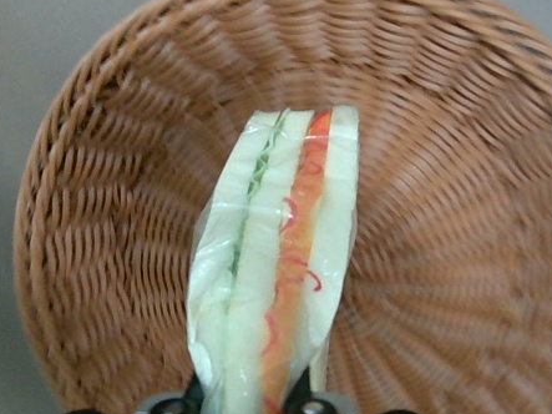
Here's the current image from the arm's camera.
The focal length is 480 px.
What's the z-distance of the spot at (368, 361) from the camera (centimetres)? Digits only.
27
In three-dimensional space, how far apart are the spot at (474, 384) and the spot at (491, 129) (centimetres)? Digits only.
14
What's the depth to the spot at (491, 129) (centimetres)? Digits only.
23
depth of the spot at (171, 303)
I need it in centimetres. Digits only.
27
